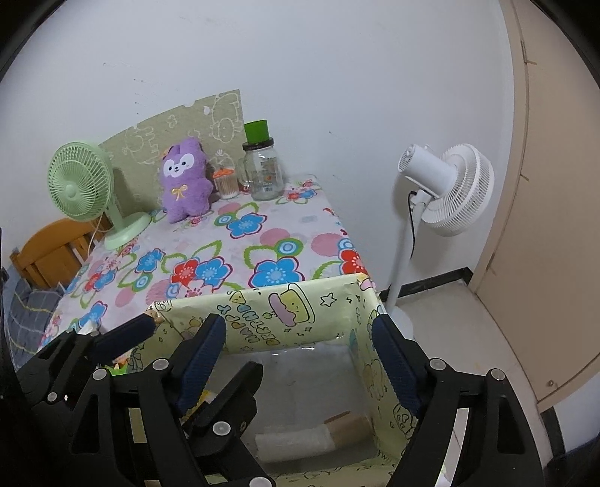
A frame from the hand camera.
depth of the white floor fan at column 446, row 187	50 centimeters
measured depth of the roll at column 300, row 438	14 centimeters
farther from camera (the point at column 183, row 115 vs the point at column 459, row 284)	the point at column 459, row 284
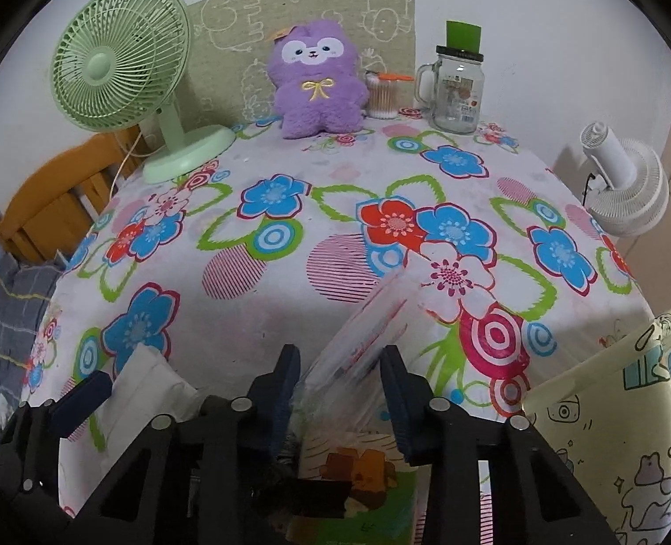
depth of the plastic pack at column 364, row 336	14 centimeters
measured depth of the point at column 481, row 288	17 centimeters
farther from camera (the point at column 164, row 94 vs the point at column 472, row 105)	the point at column 472, row 105
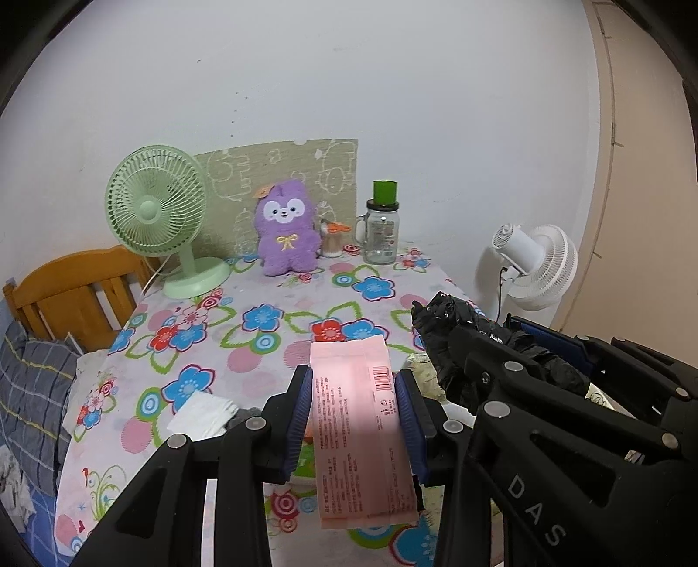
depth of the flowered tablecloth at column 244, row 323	42 centimeters
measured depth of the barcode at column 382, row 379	12 centimeters
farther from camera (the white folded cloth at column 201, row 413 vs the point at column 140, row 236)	the point at column 140, row 236
